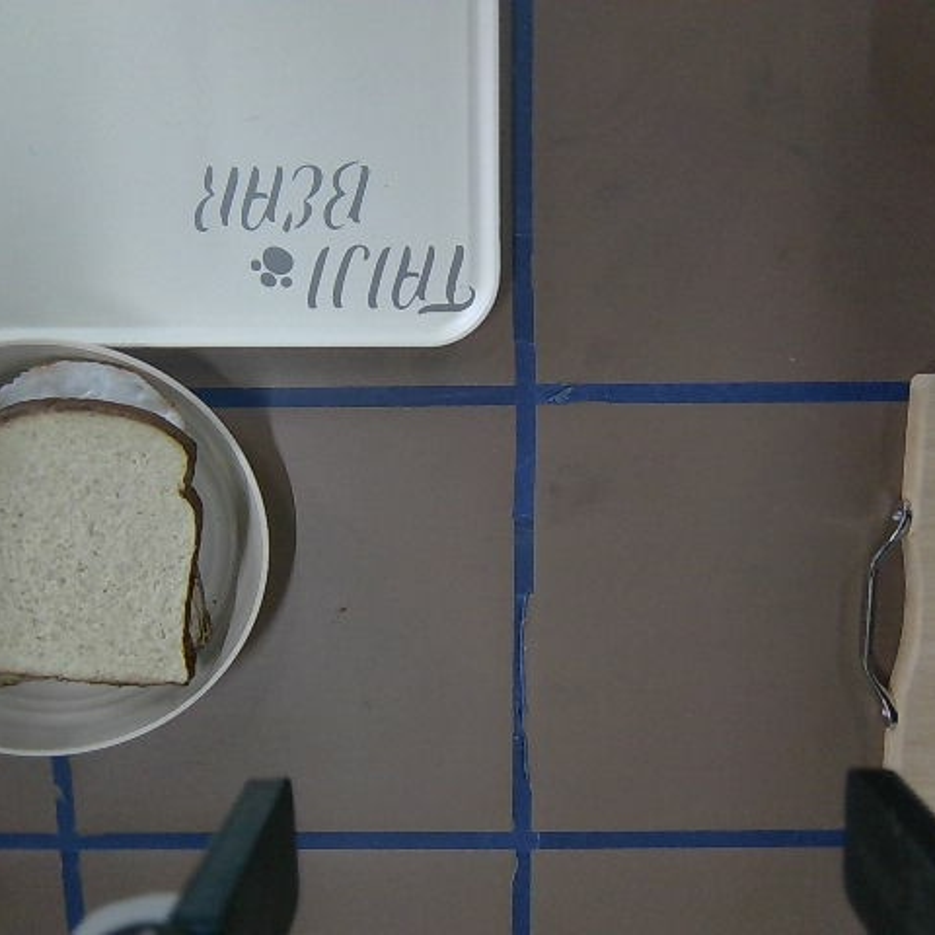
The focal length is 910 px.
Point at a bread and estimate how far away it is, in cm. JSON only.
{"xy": [78, 511], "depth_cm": 40.9}
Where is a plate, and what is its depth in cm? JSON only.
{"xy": [36, 719], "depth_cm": 46.3}
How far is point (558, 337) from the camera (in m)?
0.441
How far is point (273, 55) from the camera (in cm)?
41.8
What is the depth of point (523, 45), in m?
0.419
